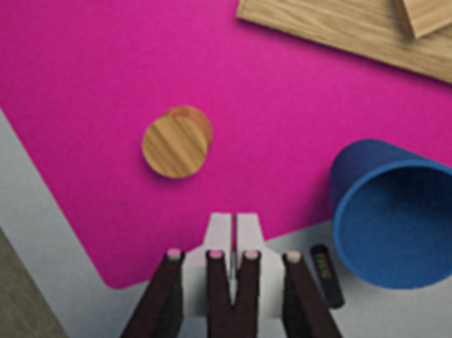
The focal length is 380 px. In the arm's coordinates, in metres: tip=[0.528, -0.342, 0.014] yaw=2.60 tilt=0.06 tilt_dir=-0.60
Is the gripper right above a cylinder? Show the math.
Cylinder: pixel (177, 142)
Where the gripper would land: (243, 160)
Gap right in the picture ≈ -0.039 m
Gap up in the picture ≈ 0.022 m
Picture right, in the arm's axes = (cos(yaw), sin(yaw)) = (cos(2.60), sin(2.60)) = (-0.857, 0.516)
Picture up, in the arm's axes = (-sin(yaw), cos(yaw)) = (-0.516, -0.857)
Move = gap right × picture right + gap up × picture up = -0.039 × (-0.857, 0.516) + 0.022 × (-0.516, -0.857) = (0.022, -0.039) m
Target = tip + move = (0.528, -0.342) + (0.022, -0.039) = (0.550, -0.381) m
Distance to move = √(0.022² + (-0.039)²) = 0.045 m
Lined up (within 0.02 m)? 0.045 ≥ 0.02, so no
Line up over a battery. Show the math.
Battery: pixel (327, 275)
Where the gripper would land: (243, 160)
Gap right in the picture ≈ 0.065 m
Gap up in the picture ≈ -0.082 m
Picture right, in the arm's axes = (cos(yaw), sin(yaw)) = (cos(2.60), sin(2.60)) = (-0.857, 0.516)
Picture up, in the arm's axes = (-sin(yaw), cos(yaw)) = (-0.516, -0.857)
Move = gap right × picture right + gap up × picture up = 0.065 × (-0.857, 0.516) + (-0.082) × (-0.516, -0.857) = (-0.013, 0.104) m
Target = tip + move = (0.528, -0.342) + (-0.013, 0.104) = (0.515, -0.238) m
Distance to move = √((-0.013)² + 0.104²) = 0.105 m
Already lined up (within 0.02 m)? 0.105 ≥ 0.02, so no
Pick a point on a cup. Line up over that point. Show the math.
Cup: pixel (402, 215)
Where the gripper would land: (243, 160)
Gap right in the picture ≈ 0.106 m
Gap up in the picture ≈ -0.025 m
Picture right, in the arm's axes = (cos(yaw), sin(yaw)) = (cos(2.60), sin(2.60)) = (-0.857, 0.516)
Picture up, in the arm's axes = (-sin(yaw), cos(yaw)) = (-0.516, -0.857)
Move = gap right × picture right + gap up × picture up = 0.106 × (-0.857, 0.516) + (-0.025) × (-0.516, -0.857) = (-0.078, 0.076) m
Target = tip + move = (0.528, -0.342) + (-0.078, 0.076) = (0.450, -0.266) m
Distance to move = √((-0.078)² + 0.076²) = 0.109 m
Already lined up (within 0.02 m)? 0.109 ≥ 0.02, so no
